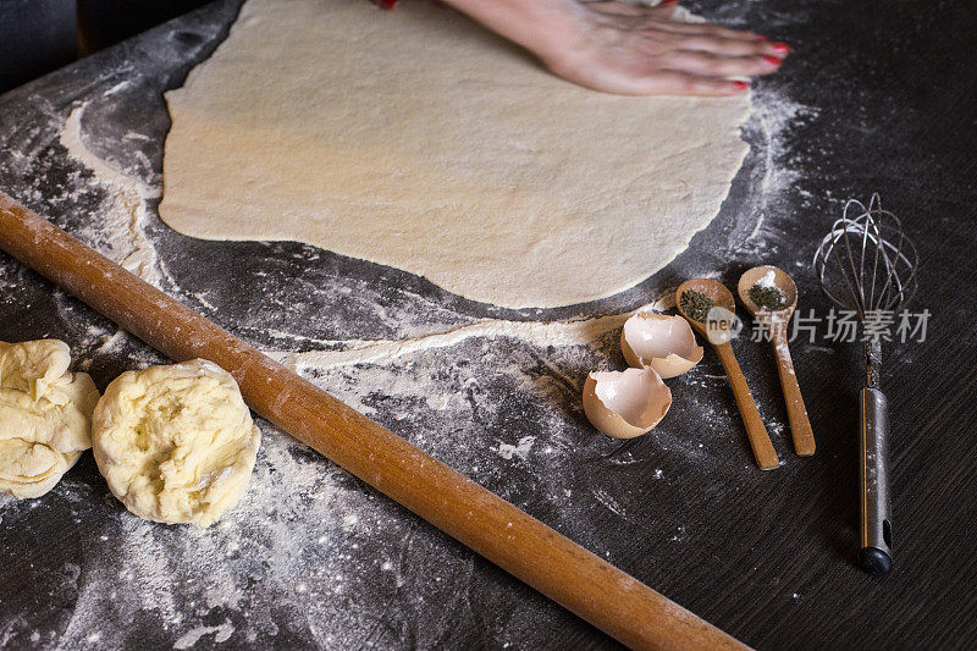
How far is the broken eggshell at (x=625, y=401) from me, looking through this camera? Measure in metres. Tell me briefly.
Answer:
Somewhere near 0.666 meters.
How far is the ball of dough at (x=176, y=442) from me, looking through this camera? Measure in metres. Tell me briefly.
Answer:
Somewhere near 0.596 meters.
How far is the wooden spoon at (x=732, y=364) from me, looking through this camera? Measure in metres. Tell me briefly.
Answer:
Somewhere near 0.678 meters.
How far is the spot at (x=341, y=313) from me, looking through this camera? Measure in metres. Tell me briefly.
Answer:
Somewhere near 0.712 meters.
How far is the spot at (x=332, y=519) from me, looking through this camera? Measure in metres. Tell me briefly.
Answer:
Somewhere near 0.619 meters.
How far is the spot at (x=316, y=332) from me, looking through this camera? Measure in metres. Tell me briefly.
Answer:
Somewhere near 0.701 meters.
